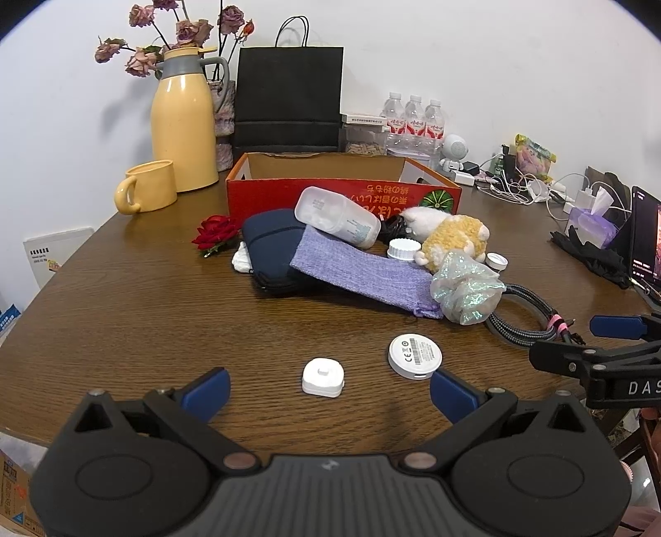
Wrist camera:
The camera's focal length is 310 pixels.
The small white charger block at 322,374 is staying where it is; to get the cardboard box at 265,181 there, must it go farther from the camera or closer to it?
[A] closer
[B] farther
[A] closer

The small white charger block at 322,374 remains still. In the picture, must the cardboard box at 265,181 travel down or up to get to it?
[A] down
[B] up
[A] down

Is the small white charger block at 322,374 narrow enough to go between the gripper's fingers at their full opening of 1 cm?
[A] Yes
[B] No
[B] No

